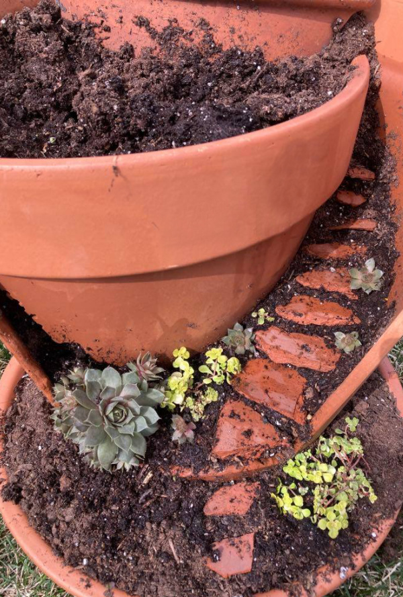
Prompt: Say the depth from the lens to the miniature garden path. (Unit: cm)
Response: ~45.0 centimetres

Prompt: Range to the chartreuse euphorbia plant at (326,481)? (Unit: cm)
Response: ~45.3 centimetres

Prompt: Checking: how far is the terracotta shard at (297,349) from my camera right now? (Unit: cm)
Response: ~45.6 centimetres

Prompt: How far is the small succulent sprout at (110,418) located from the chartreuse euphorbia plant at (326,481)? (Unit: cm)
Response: ~17.9 centimetres

